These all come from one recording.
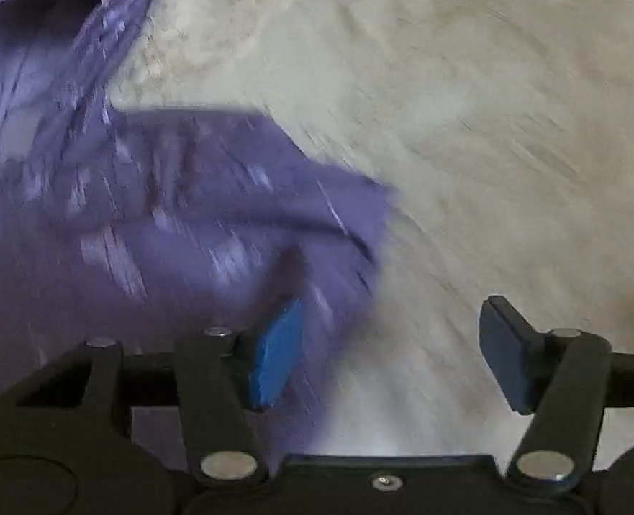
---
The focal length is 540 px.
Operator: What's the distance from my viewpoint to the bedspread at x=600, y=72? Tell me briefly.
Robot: It's about 17 centimeters away.
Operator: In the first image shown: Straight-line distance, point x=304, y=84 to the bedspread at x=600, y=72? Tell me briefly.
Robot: approx 14 centimeters
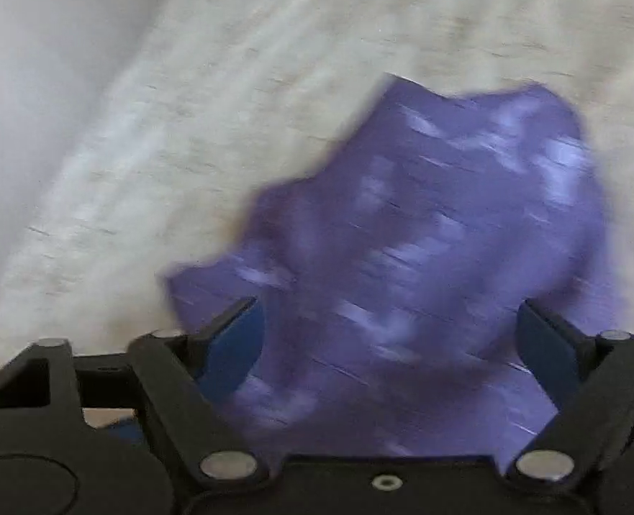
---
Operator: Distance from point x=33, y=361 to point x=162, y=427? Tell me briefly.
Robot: Around 3 centimeters, point to point.
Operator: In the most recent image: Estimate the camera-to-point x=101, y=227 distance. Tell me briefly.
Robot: Depth: 63 centimeters.
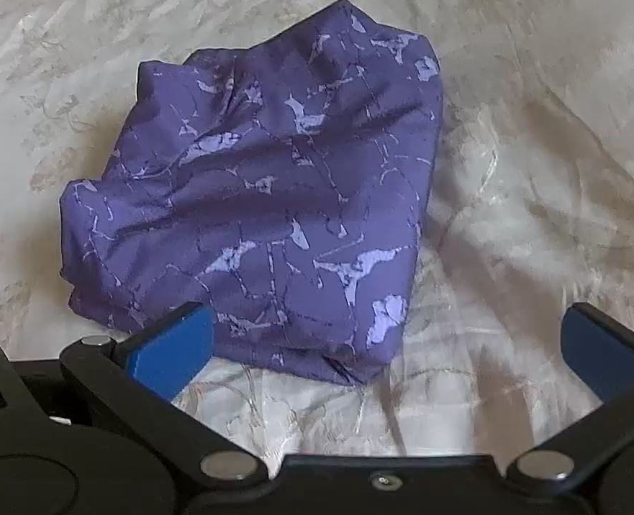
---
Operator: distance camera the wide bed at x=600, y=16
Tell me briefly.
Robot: 36 centimeters, roughly.
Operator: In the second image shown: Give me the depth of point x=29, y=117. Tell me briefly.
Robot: 144 centimeters, roughly.
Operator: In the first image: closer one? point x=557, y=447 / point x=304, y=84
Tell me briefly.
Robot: It looks like point x=557, y=447 is nearer.
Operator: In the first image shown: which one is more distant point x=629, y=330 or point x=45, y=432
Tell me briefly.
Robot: It's point x=629, y=330.
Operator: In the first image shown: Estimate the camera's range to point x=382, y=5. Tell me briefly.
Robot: Point x=382, y=5 sits about 27 centimeters away.
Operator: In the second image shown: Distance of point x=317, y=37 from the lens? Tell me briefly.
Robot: Looks like 52 centimeters.
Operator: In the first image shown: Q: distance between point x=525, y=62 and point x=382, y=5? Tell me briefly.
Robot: It comes to 11 centimeters.
